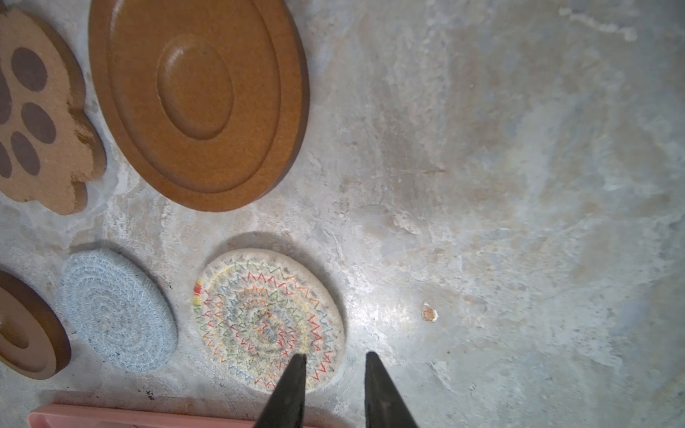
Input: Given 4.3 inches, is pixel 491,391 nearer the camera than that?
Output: no
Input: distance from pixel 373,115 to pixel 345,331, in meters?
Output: Around 0.116 meters, point to point.
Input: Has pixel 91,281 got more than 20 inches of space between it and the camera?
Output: no
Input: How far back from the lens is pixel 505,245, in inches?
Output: It's roughly 4.5 inches from the lens.
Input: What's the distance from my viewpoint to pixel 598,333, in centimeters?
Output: Pixel 598,333 sits about 11.8 centimeters away.
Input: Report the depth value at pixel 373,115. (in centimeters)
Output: Depth: 10.9 centimeters.
